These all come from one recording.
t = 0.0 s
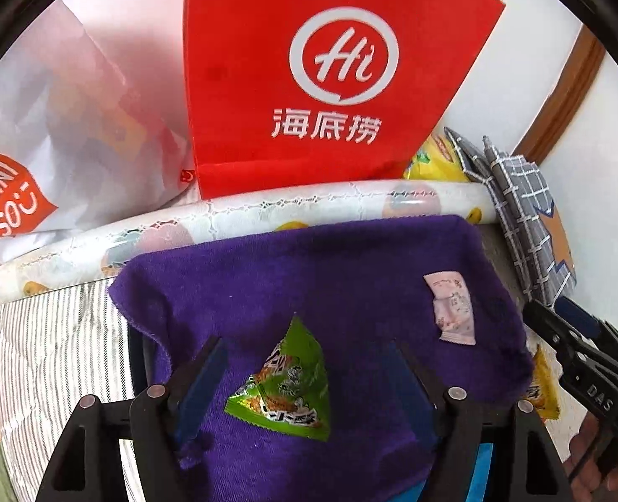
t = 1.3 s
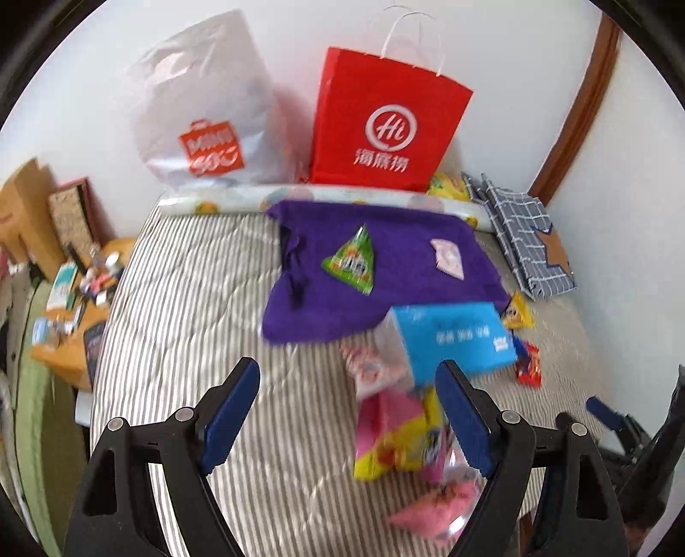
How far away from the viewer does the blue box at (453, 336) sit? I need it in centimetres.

26.0

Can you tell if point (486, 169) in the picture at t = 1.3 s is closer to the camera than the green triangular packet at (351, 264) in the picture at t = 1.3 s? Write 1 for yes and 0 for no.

0

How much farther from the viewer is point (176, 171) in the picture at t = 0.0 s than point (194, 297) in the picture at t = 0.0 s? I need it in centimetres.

5.1

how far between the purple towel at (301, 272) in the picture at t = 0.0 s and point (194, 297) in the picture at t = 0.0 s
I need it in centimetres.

8.9

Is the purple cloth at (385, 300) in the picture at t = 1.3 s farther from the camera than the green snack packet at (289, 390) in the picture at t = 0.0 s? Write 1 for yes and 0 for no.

1

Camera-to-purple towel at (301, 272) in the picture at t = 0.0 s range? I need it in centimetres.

21.0

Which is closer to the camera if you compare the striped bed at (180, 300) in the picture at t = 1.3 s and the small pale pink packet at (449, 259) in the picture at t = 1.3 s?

striped bed

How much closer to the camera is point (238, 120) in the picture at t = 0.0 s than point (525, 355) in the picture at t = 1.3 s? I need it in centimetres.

10.5

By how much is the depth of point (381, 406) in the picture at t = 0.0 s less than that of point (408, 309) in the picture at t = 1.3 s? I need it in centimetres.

10.9

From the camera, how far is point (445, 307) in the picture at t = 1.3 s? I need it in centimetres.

28.4

